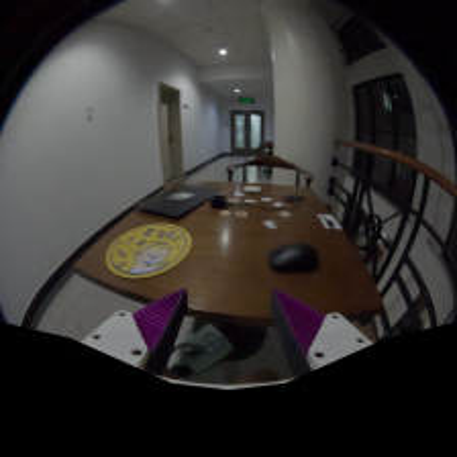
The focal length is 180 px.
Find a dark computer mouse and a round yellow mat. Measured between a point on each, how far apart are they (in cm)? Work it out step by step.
Dark computer mouse: at (294, 258), depth ≈ 32.3 cm
Round yellow mat: at (147, 249), depth ≈ 38.8 cm
Difference across the image ≈ 31.6 cm
Depth difference = 38.8 - 32.3 = 6.5 cm
Total distance = √(difference across the image² + depth difference²) = √(31.6² + 6.5²) = 32.3 cm
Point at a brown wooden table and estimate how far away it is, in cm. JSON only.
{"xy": [225, 245], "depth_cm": 41.0}
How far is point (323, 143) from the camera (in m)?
1.324
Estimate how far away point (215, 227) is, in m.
0.484
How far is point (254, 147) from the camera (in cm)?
665.2
